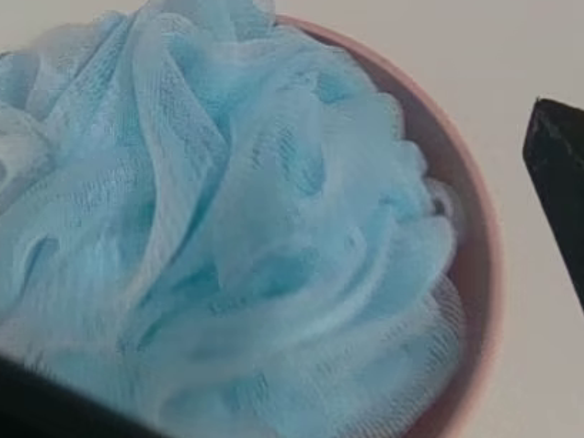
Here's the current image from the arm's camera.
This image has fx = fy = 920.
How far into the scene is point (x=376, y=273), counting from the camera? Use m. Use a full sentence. From where the picture was taken, point (x=376, y=273) is about 0.222 meters away.
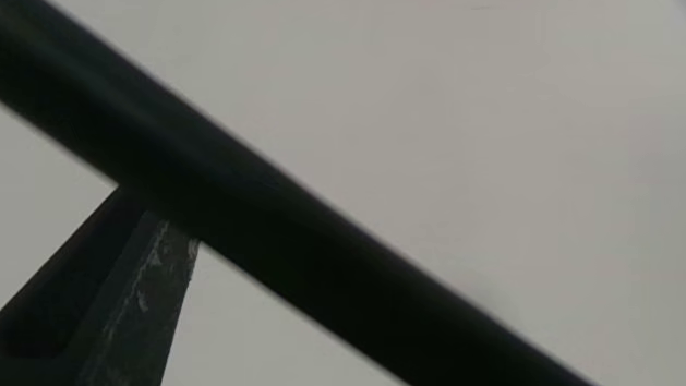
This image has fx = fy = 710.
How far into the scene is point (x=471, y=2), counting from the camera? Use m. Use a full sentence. From where the picture was taken, point (x=471, y=2) is about 0.308 meters away.
